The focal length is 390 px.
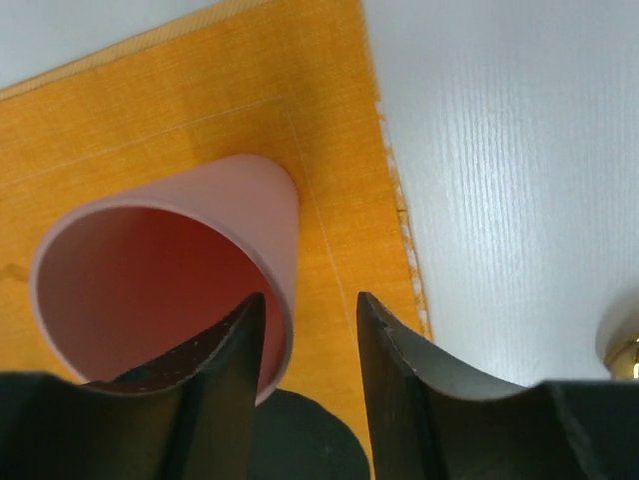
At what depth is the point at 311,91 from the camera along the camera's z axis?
21.3 centimetres

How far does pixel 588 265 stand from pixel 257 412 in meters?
0.259

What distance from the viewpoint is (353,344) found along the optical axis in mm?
275

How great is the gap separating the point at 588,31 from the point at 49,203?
32.9 centimetres

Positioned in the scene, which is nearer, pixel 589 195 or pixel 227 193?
pixel 227 193

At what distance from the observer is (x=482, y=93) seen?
204 millimetres

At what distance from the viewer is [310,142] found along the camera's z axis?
0.224m

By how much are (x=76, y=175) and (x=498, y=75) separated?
0.845 ft

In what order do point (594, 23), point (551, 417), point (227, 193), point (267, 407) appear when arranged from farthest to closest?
point (267, 407)
point (594, 23)
point (227, 193)
point (551, 417)

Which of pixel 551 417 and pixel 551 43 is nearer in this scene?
pixel 551 417

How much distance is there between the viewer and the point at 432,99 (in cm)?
20.8

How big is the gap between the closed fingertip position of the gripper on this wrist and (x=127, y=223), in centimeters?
8.7

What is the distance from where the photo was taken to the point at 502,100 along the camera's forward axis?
0.204 metres

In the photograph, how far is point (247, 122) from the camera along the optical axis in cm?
22.4

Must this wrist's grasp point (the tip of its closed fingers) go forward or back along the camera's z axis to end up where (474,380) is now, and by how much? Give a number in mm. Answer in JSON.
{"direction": "back", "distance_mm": 79}

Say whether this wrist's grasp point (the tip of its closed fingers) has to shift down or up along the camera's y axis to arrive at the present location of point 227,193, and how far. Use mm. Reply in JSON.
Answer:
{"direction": "up", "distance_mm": 39}

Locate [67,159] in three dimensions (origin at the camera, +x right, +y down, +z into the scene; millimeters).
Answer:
(-160, -53, 246)

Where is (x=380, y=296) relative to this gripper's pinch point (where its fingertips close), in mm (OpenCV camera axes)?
(44, 15, 109)

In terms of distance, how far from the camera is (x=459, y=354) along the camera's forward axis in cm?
27.0

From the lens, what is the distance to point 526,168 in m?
0.216

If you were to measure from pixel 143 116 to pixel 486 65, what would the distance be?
0.633 ft

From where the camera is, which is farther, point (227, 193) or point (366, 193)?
point (366, 193)

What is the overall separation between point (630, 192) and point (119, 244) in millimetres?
264

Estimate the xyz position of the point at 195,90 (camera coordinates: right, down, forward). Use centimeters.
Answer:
(-7.0, -8.6, 22.0)

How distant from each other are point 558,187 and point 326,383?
0.202m

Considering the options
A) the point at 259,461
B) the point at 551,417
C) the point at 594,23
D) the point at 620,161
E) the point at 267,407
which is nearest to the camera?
the point at 551,417

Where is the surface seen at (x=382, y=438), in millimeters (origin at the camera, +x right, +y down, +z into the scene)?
(15, 46, 92)
